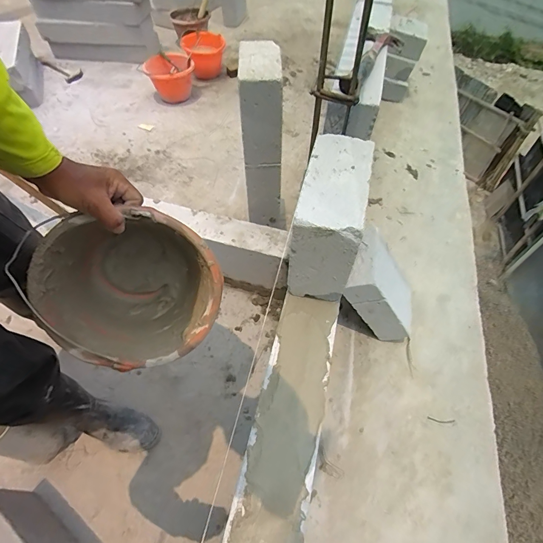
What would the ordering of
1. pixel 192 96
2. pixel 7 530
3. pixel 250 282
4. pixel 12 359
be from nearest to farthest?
pixel 12 359 < pixel 7 530 < pixel 250 282 < pixel 192 96

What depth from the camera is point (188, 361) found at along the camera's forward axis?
3.368ft

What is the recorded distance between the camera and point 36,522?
0.698 metres

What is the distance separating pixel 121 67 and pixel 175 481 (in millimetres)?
2223

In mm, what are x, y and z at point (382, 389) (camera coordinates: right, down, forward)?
(321, 342, 988)

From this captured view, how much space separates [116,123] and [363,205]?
1677 millimetres

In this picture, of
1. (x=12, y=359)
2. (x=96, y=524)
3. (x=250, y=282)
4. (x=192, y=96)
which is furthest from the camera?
(x=192, y=96)

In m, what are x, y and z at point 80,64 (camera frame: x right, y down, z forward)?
(-1.153, -1.248, 2.059)

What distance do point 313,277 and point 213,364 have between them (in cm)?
58.1

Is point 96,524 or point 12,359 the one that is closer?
point 12,359

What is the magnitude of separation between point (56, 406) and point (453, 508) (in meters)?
0.917

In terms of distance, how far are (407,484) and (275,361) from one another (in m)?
0.596

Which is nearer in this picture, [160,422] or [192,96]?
[160,422]

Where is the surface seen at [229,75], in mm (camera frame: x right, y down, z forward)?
(-256, -1197, 2082)

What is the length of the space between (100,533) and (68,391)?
1.241ft

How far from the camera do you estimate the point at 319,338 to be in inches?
23.01

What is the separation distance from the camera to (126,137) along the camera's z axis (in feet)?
5.459

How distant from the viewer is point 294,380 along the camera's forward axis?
548mm

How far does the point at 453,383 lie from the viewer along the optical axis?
3.282 ft

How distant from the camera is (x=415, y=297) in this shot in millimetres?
1175

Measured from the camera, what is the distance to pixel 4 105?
347mm

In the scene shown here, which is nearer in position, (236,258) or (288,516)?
(288,516)

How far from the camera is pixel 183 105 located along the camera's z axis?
1778 mm
